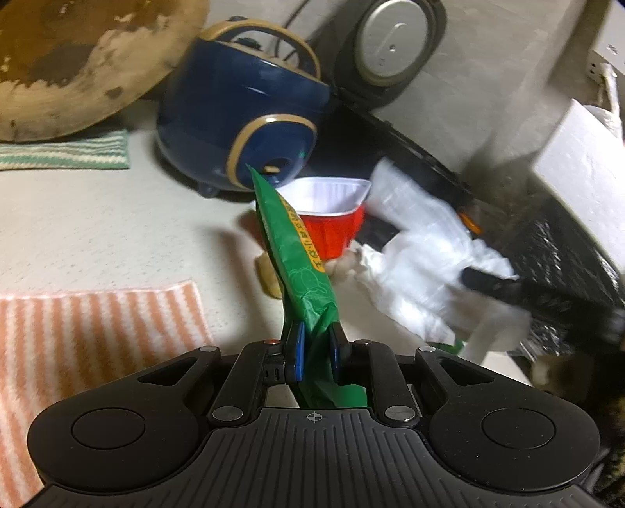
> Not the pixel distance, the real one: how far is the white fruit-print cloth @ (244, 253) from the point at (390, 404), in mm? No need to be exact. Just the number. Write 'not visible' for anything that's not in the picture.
not visible
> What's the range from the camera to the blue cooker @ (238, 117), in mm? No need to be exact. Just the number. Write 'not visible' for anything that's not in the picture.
268
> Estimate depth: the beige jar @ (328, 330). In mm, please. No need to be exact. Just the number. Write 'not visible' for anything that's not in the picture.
not visible
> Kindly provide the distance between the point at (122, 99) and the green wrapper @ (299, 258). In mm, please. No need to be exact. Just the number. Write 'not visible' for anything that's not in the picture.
330
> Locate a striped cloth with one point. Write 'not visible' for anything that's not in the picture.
(93, 331)
